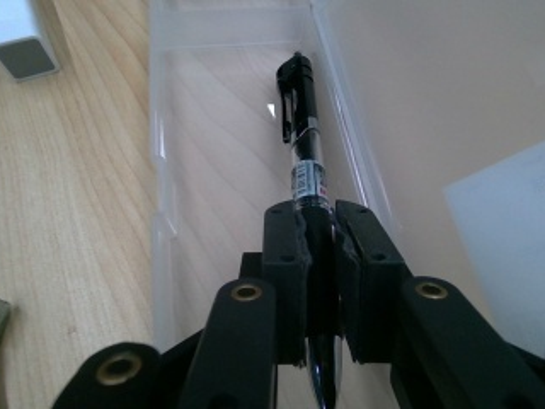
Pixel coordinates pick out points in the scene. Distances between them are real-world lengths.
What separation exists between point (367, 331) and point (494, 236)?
0.325 ft

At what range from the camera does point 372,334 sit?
75 mm

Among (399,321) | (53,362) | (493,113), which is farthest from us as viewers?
(493,113)

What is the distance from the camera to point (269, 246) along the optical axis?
0.262 feet

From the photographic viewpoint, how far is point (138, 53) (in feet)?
0.577

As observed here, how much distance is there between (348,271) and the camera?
0.263ft

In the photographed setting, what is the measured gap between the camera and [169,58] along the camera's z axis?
175 mm

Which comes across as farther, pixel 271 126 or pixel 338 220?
pixel 271 126

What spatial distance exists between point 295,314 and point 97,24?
17.8 cm

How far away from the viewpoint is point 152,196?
144 millimetres

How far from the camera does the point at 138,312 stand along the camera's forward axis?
0.412 feet

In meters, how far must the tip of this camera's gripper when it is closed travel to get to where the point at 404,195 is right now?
0.058

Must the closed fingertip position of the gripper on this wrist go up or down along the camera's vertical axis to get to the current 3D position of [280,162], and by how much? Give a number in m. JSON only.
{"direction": "up", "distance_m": 0.024}

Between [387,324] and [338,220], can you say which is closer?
[387,324]

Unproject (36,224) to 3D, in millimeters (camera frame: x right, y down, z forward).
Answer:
(-86, 7, 137)

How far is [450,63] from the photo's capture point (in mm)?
185

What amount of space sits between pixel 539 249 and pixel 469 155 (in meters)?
0.047

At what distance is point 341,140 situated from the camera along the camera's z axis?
160 millimetres

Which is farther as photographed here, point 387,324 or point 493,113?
point 493,113

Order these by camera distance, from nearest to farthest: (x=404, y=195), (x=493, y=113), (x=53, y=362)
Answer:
(x=53, y=362) < (x=404, y=195) < (x=493, y=113)

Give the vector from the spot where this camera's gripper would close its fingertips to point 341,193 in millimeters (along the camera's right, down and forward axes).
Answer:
(16, -11, 37)

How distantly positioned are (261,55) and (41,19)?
0.099m

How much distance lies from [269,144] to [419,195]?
66mm

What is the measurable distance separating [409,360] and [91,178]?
0.428 ft

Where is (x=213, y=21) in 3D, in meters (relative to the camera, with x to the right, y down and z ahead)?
(-0.029, -0.093, 0.188)

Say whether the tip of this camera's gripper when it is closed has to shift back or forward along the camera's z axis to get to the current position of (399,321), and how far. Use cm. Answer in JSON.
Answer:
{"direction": "back", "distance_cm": 4.2}

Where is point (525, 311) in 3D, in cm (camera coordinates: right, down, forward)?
(9.3, 3.9, 13.2)
